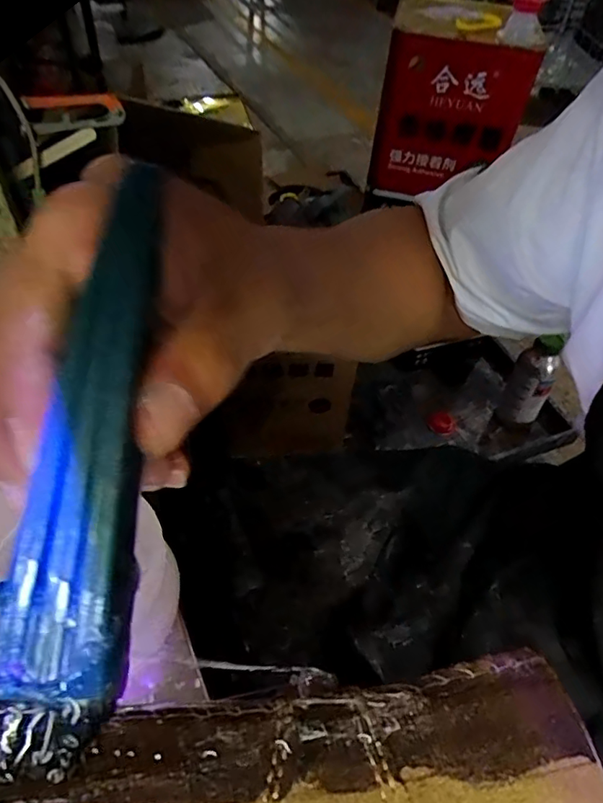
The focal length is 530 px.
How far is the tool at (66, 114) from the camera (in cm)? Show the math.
Edges: (27, 116), (125, 112)
True size across the line of sight ~ 6.5 cm
Apparent size = sqrt((125 - 27)**2 + (116 - 112)**2) = 98 px
Depth = focal length * true size / apparent size = 530 * 6.5 / 98 = 35.2 cm
